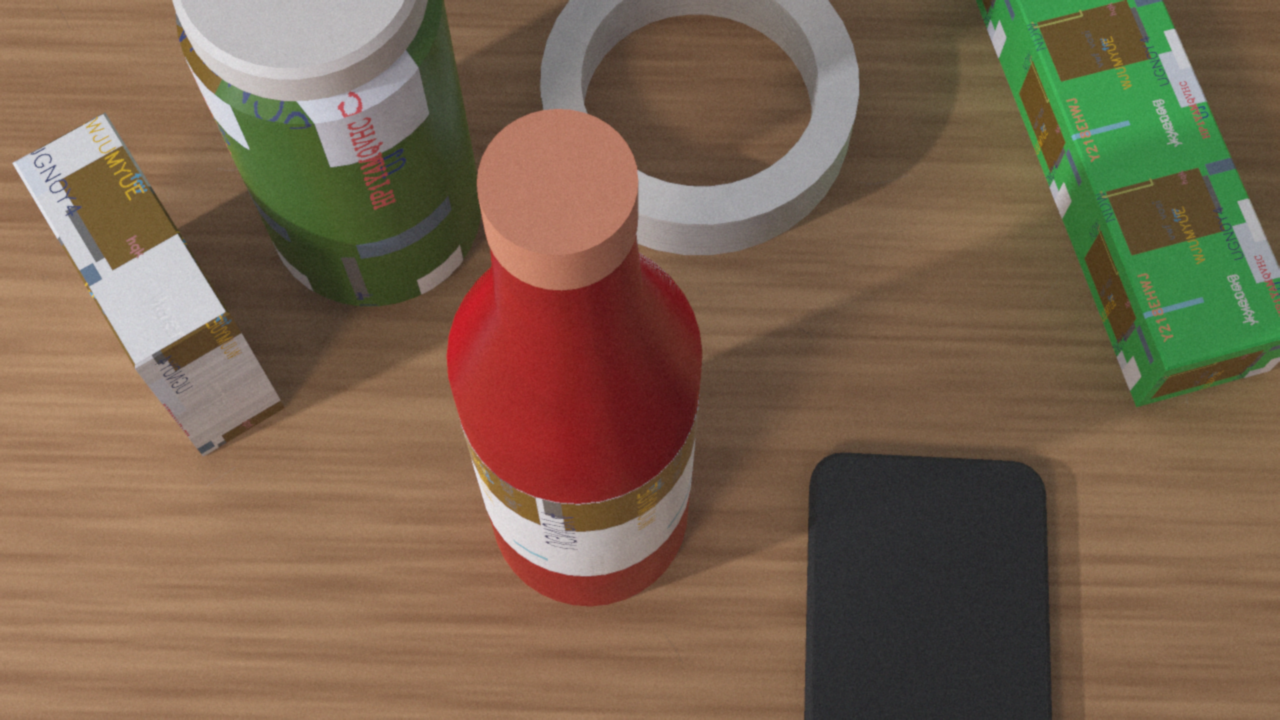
Compared with pixel 680,379, is pixel 606,281 farther from the camera?
Answer: No.
Compared with the bottle @ 575,367, is the box @ 148,284 farther from the camera?
Answer: Yes.
Compared with pixel 529,219, is pixel 642,239 farther from the camera?
Answer: Yes.
Along the viewing direction, how far away is pixel 410,340? No need to be exact.
Answer: About 22 inches.
What's the straight distance from the bottle @ 575,367 over to the box @ 148,284? No need to be exact.
Answer: About 6 inches.
What is the distance between the camera and pixel 415,297? No need to be exact.
Answer: About 22 inches.
the depth at pixel 385,263? No need to be exact.
Answer: About 21 inches.
